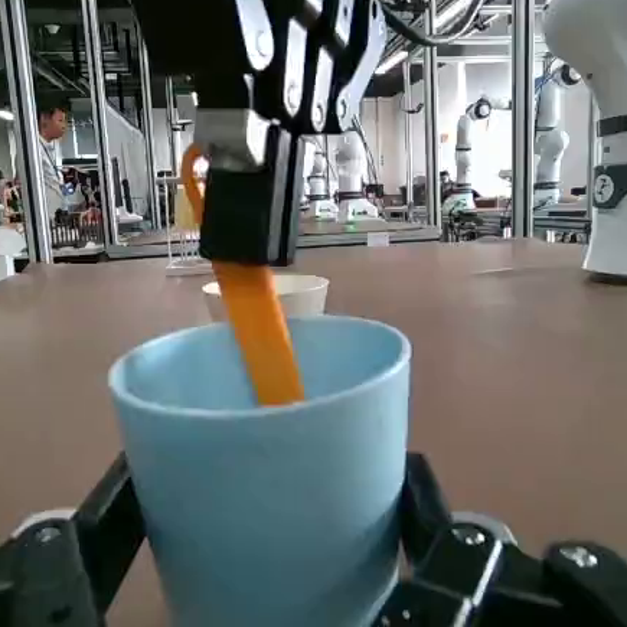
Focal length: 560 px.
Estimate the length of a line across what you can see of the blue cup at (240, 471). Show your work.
Physical span ≈ 5.7 cm
Edges: (133, 471), (404, 471)
Apparent span = 404 − 133 = 271 px
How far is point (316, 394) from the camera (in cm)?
16.3
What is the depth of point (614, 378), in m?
0.36
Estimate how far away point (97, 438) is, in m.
0.31
